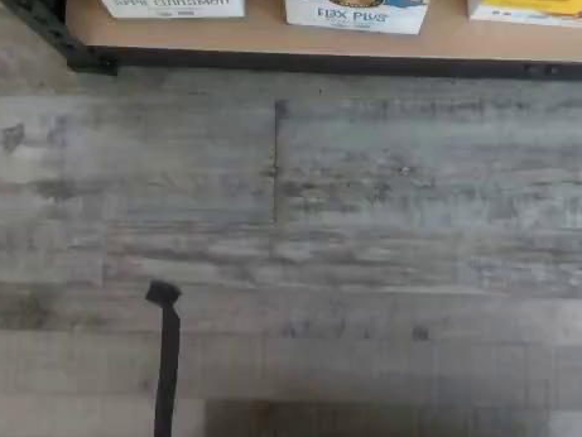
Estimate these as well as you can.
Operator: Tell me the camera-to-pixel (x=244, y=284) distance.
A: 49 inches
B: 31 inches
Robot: B
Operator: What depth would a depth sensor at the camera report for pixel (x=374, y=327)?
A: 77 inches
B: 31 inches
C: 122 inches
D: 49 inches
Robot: B
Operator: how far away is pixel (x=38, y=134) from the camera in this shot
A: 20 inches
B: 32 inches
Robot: B
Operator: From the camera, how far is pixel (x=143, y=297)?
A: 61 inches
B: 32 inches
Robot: B
